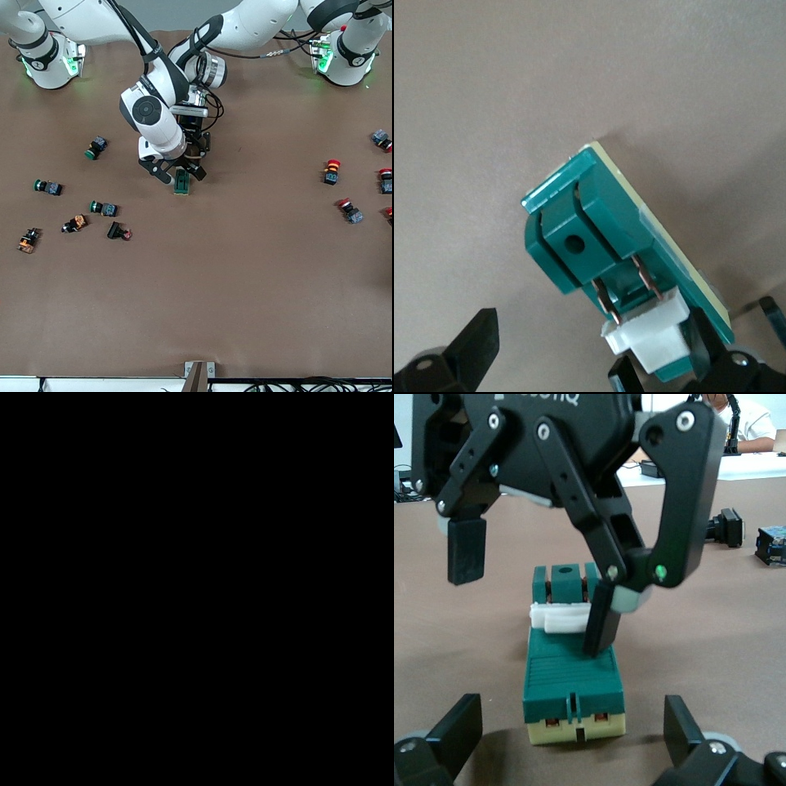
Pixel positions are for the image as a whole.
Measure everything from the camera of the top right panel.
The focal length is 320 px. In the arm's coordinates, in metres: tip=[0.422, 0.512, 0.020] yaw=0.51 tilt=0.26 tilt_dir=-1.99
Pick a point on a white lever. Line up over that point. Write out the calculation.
White lever: at (653, 331)
Spot straight below the gripper: (601, 289)
Offset right in the picture ≈ 0.033 m
Offset up in the picture ≈ 0.008 m (measured in the arm's xy plane; from this camera angle, the point appears below the landing spot)
Picture right, in the arm's axes = (cos(yaw), sin(yaw)) = (cos(0.51), sin(0.51)) = (0.873, 0.488)
Picture up, in the arm's axes = (-sin(yaw), cos(yaw)) = (-0.488, 0.873)
Move = offset right × picture right + offset up × picture up = 0.033 × (0.873, 0.488) + 0.008 × (-0.488, 0.873) = (0.025, 0.023) m
Goal = tip + move = (0.422, 0.512) + (0.025, 0.023) = (0.447, 0.535) m
Length of the move = √(0.025² + 0.023²) = 0.034 m
Lined up before moving (within 0.02 m)? 0.034 ≥ 0.02, so no
